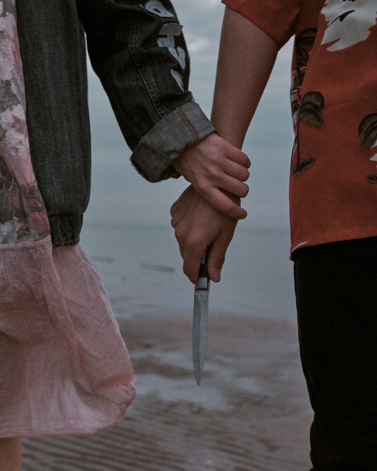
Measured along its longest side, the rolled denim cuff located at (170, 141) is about 12 centimeters.
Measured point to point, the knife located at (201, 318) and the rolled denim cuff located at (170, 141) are 24 centimeters apart.
